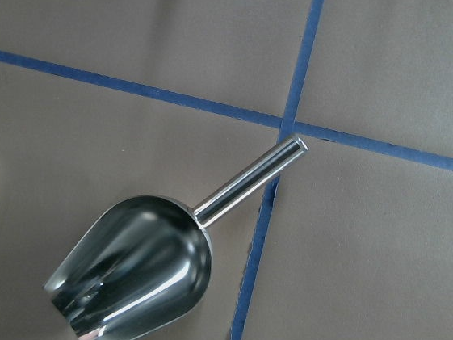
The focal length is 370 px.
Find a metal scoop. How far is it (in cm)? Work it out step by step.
Position in the image: (137, 265)
Edge pixels: (66, 319), (306, 148)
Apparent size = sqrt((306 - 66)^2 + (319 - 148)^2) = 295 px
Physical size: about 23.0 cm
Distance = focal length * physical size / apparent size = 370 * 23.0 / 295 = 28.8 cm
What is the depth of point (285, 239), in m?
0.314
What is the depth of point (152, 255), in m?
0.289
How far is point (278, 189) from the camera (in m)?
0.318
